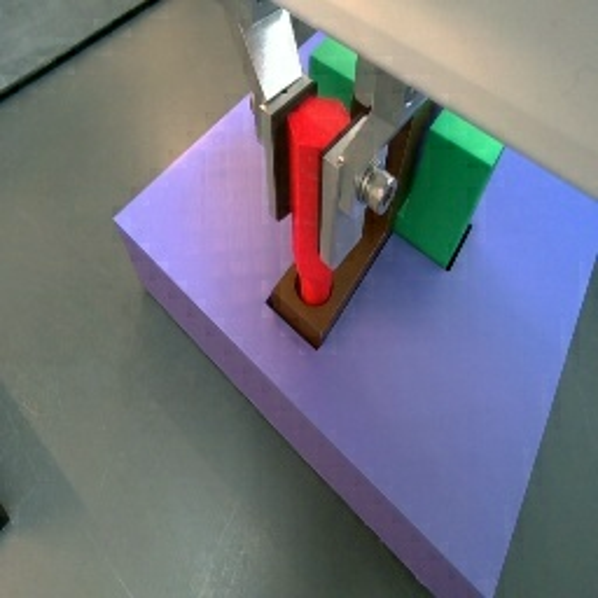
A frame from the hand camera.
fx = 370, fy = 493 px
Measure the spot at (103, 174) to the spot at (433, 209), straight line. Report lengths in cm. 26.0 cm
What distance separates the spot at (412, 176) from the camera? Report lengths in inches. 7.4 in
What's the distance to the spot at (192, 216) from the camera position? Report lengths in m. 0.212 m
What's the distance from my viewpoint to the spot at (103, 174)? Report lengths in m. 0.301 m
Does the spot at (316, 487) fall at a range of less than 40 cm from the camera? yep
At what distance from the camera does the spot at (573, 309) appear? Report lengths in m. 0.189 m
